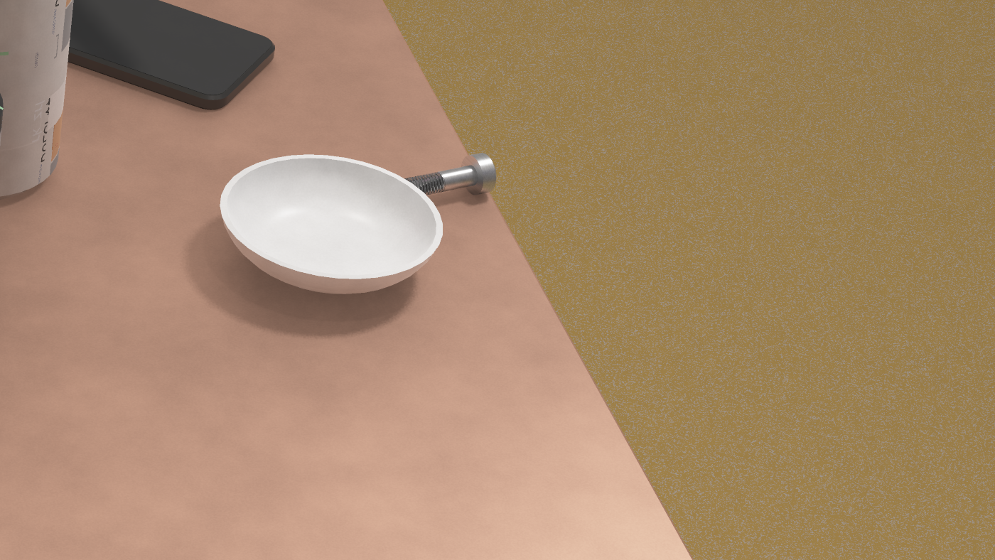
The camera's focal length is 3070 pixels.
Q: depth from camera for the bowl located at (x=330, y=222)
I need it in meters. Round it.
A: around 1.4 m
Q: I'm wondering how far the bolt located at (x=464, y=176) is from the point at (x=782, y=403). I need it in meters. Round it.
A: around 1.3 m
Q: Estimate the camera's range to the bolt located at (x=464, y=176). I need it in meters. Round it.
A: around 1.4 m
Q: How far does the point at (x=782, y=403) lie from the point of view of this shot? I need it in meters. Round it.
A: around 2.8 m
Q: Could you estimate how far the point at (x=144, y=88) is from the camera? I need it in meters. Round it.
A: around 1.5 m
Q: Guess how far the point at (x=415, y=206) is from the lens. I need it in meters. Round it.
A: around 1.4 m
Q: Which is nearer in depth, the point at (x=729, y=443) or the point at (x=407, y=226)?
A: the point at (x=407, y=226)
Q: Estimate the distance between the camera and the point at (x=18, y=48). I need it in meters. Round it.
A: around 1.3 m
